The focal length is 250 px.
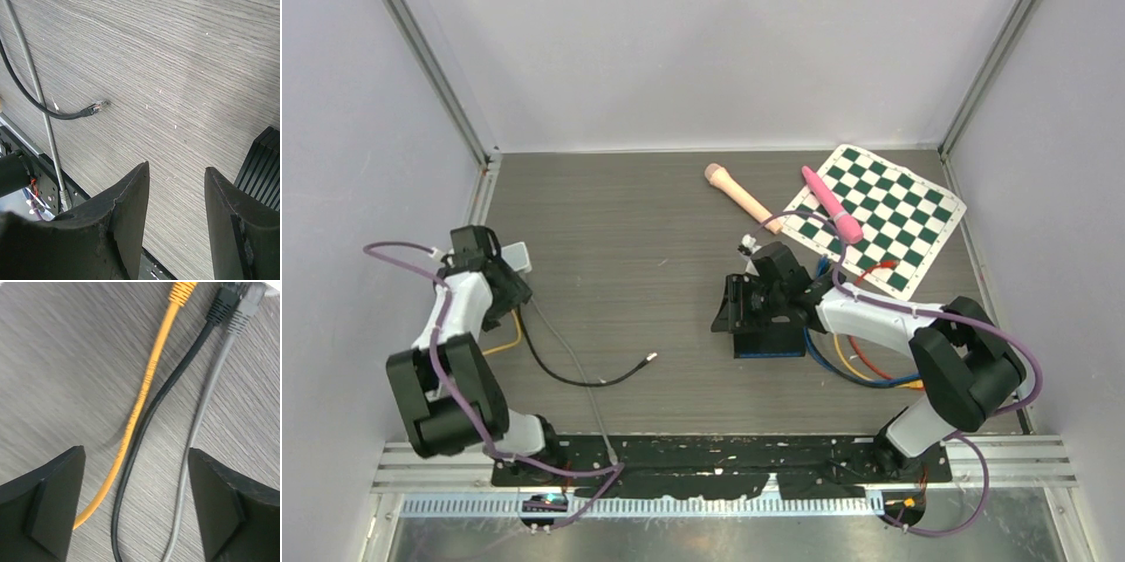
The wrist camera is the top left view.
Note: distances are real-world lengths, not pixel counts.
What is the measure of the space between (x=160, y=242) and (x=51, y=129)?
0.727 feet

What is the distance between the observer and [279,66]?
0.14 m

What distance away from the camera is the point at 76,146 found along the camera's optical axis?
1.138 feet

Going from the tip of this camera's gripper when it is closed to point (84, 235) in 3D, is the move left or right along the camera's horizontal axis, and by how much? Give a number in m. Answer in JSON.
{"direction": "left", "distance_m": 0.032}

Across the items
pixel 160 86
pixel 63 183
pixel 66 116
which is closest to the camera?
pixel 160 86

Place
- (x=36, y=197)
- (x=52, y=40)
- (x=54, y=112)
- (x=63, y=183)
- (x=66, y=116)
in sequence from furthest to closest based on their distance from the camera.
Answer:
(x=36, y=197) > (x=63, y=183) > (x=54, y=112) > (x=66, y=116) > (x=52, y=40)

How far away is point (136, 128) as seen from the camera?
0.822ft

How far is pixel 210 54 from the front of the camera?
170mm

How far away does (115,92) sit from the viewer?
0.26m

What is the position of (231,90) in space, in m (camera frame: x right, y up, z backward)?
(0.063, 0.034, -0.167)

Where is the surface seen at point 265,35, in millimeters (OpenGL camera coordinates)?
(75, 63, -141)

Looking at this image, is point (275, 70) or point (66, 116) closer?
point (275, 70)

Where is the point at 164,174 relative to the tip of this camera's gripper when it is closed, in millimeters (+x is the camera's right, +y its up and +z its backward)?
(4, -15, -93)

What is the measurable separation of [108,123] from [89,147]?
58mm

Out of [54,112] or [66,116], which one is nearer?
[66,116]

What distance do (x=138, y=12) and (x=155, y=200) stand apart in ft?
0.58

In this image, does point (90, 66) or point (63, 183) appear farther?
point (63, 183)

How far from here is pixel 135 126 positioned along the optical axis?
251mm

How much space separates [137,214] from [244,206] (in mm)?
49

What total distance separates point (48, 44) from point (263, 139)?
0.907 ft

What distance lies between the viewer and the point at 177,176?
0.23 metres

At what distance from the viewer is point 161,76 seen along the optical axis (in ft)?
0.68

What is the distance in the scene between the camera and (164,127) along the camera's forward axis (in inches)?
8.77

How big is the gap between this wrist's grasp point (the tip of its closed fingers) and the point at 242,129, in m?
0.06

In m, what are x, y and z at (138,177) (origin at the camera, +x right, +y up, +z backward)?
(0.000, -0.017, -0.119)

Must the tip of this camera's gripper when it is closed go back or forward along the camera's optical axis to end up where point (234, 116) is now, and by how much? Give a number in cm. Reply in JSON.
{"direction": "forward", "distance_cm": 2.3}
